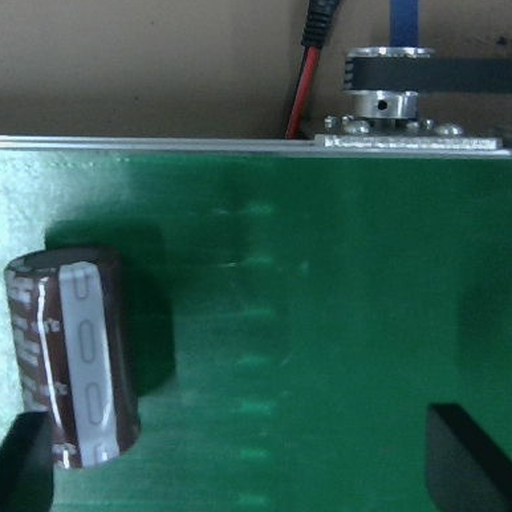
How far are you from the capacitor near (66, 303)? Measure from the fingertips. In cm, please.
5.3 cm.
